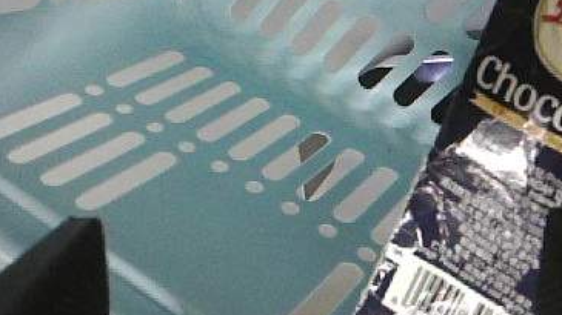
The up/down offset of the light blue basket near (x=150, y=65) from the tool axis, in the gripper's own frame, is 4.7 cm down.
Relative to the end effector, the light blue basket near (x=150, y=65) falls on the left.
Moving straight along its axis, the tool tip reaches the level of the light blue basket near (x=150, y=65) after 22.9 cm.
